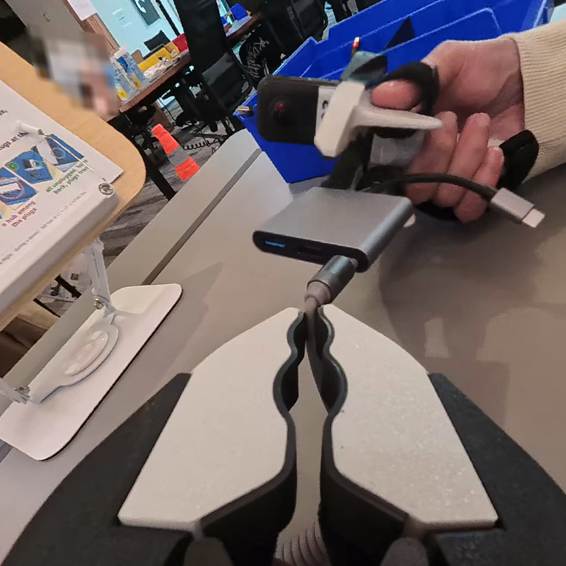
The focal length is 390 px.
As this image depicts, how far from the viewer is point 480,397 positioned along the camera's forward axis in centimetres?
19.0

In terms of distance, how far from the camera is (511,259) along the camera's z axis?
0.250m

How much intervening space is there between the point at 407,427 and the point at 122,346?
41.1 cm

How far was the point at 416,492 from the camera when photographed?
61 millimetres

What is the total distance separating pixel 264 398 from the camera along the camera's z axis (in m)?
0.085

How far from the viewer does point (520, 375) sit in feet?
0.619

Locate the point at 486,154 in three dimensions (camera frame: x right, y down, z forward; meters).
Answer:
(0.128, -0.077, 0.246)

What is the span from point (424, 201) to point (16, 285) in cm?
30.8

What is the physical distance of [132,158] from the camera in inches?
16.76

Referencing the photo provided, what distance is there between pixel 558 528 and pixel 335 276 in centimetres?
10.3

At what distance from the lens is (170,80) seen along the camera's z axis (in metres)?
3.010

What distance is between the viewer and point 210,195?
671 millimetres

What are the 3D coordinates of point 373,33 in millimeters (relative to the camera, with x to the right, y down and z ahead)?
(121, -311, 543)

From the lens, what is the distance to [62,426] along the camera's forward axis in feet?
1.222

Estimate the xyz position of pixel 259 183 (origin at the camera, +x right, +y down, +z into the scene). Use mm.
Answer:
(-29, -137, 595)
